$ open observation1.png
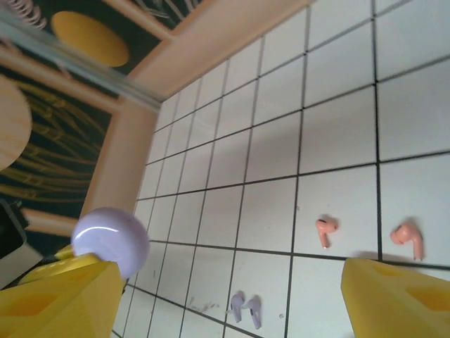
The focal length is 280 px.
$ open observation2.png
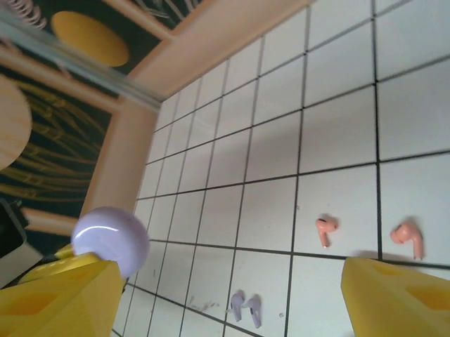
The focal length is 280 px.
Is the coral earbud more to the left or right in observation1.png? right
